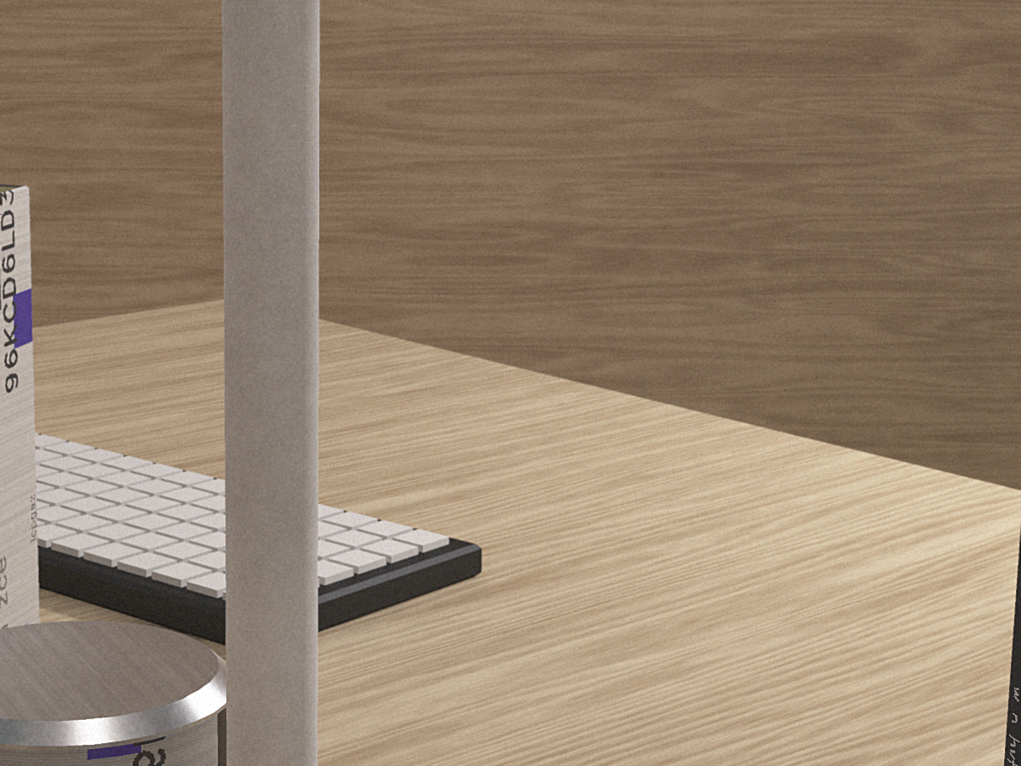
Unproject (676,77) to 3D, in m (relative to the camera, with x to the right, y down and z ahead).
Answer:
(0.235, -0.431, 3.430)

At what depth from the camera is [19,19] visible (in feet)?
10.813

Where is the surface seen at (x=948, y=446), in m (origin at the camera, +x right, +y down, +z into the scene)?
(0.651, 0.094, 3.607)

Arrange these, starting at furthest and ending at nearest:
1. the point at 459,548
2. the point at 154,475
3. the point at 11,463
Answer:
1. the point at 154,475
2. the point at 459,548
3. the point at 11,463

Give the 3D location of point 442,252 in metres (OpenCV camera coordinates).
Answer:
(-0.096, -0.185, 3.443)

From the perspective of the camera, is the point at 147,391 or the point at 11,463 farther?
the point at 147,391

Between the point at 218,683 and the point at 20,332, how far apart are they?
26.1cm

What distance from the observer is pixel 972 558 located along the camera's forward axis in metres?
1.016

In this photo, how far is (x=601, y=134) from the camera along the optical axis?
3.434 meters

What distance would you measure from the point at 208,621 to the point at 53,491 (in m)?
0.164

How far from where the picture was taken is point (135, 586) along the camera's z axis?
91.4 centimetres

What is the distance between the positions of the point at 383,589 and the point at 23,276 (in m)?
0.224

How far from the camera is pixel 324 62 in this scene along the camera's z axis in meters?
3.362

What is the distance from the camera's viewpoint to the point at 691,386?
3.535 metres

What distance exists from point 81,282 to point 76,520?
244.8 cm

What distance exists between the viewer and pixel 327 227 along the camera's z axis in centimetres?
341.4

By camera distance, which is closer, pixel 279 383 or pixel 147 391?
pixel 279 383

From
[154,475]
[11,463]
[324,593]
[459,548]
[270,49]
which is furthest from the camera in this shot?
[154,475]

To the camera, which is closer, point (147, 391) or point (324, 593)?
point (324, 593)

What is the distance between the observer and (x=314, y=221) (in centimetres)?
37.6

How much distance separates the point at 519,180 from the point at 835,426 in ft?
1.973

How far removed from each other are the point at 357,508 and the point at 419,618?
0.154m

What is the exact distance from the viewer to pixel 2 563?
0.769m
